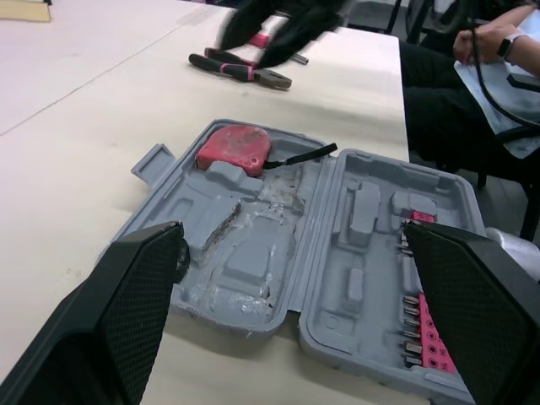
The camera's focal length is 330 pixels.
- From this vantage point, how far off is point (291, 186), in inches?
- Around 11.3 in.
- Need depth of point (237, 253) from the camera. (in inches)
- Around 9.0 in.
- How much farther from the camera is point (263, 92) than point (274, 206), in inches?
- Around 6.6 in.
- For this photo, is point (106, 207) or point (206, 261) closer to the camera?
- Point (206, 261).
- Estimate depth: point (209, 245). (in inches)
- Around 9.1 in.
